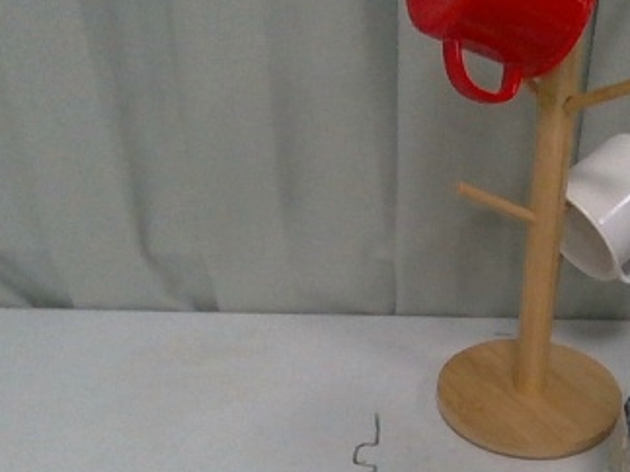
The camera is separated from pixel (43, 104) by 54.5 cm.
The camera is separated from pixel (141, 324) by 64.5 cm.
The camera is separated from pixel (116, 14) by 51.9 cm.
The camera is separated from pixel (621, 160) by 46.1 cm.
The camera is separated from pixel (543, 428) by 47.4 cm.
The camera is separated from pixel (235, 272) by 61.8 cm.
